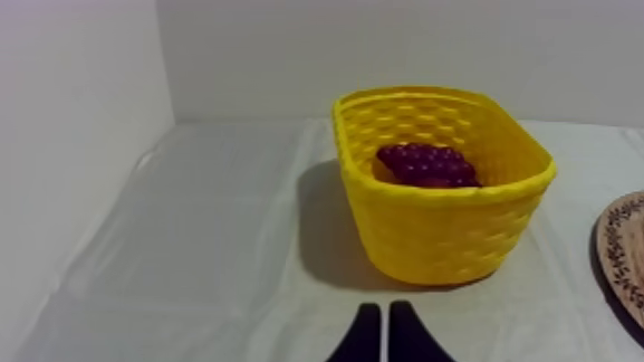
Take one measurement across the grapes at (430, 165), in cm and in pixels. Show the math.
Physical span: about 10.8 cm
Edges: (383, 165), (473, 165)
Span in pixels = 473 - 383 = 90 px
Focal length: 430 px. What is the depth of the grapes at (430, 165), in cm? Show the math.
Distance from the camera = focal length * physical span / span in pixels = 430 * 10.8 / 90 = 51.6 cm
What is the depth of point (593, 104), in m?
0.687
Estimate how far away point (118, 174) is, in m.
0.547
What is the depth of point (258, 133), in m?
0.682
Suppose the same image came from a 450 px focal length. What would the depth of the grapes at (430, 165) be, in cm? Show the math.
Distance from the camera = focal length * physical span / span in pixels = 450 * 10.8 / 90 = 54.0 cm
